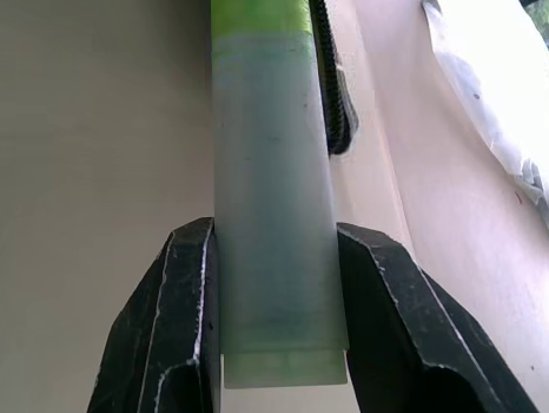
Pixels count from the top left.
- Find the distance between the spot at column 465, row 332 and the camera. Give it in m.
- Close to 0.066m.
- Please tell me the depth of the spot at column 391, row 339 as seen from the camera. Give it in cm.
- It's roughly 6.6cm from the lens.
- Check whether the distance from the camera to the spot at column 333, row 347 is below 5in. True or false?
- True
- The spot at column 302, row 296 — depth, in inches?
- About 3.3in from the camera.
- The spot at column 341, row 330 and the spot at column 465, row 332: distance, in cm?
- roughly 2.4cm
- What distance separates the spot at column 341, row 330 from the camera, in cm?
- About 8.4cm from the camera.
